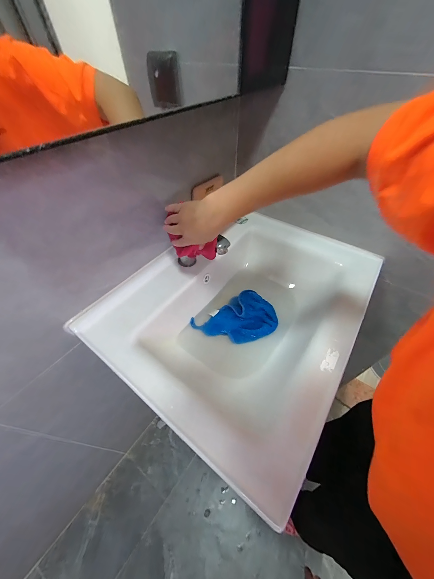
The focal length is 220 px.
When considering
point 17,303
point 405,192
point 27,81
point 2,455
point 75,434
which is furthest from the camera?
point 75,434

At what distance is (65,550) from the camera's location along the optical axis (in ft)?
2.564

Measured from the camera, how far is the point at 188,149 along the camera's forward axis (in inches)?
19.94

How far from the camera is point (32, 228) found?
316 millimetres

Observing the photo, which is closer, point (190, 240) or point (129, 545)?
point (190, 240)

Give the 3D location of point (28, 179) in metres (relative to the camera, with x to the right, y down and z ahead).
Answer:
(-0.251, -0.146, 0.289)

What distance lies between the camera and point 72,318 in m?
0.436

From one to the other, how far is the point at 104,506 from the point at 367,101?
1.475 meters

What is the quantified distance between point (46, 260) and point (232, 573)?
1.179m

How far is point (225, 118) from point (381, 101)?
0.320 meters

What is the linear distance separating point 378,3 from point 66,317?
0.756 meters

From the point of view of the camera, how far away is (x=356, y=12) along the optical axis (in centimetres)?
37.0

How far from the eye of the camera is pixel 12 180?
275mm

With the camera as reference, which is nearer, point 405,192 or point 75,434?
point 405,192

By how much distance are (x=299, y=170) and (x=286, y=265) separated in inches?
15.63

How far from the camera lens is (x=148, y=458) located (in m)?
0.958

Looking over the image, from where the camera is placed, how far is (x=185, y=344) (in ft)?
1.753

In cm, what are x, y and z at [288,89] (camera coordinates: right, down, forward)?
(15.1, -42.3, 45.9)

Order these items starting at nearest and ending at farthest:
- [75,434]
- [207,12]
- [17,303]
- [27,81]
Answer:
1. [17,303]
2. [27,81]
3. [207,12]
4. [75,434]

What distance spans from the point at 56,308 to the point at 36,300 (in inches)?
1.52

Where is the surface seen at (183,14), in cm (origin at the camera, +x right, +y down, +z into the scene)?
(-8.3, -68.0, 53.7)

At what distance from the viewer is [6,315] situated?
335 mm

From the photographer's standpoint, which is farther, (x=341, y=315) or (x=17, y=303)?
(x=341, y=315)
